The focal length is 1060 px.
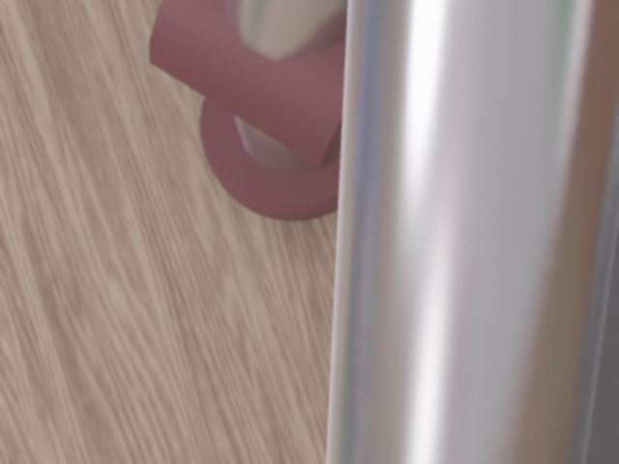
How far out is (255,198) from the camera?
2.030ft

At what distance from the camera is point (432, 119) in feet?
0.70

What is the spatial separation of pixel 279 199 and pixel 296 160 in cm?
3.9

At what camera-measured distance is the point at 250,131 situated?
551mm

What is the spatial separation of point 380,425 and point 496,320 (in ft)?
0.13

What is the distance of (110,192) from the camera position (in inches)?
25.80

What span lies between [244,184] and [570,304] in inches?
16.00

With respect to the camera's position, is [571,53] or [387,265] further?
[387,265]

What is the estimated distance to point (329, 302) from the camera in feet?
2.11

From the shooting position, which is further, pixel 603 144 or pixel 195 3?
pixel 195 3

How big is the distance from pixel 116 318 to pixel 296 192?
13.6cm

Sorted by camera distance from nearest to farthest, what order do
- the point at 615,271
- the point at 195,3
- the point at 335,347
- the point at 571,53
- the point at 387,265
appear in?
the point at 571,53 < the point at 387,265 < the point at 335,347 < the point at 195,3 < the point at 615,271

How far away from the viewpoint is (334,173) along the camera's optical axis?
2.036 ft

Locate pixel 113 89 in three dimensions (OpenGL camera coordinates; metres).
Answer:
(-0.123, 0.090, -0.665)

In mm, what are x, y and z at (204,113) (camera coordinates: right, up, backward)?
(-62, 70, -628)

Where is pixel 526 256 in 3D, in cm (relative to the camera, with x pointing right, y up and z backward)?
(4.5, -0.5, -21.9)

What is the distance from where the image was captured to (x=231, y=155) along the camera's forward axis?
62.3 centimetres

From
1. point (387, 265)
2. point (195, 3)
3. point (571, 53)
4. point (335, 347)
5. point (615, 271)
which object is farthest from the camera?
point (615, 271)

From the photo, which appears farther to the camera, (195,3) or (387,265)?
(195,3)

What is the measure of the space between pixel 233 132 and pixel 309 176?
0.170 ft

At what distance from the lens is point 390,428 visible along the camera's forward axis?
238 millimetres

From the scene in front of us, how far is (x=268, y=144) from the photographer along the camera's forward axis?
0.56 meters

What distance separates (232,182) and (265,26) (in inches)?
8.06
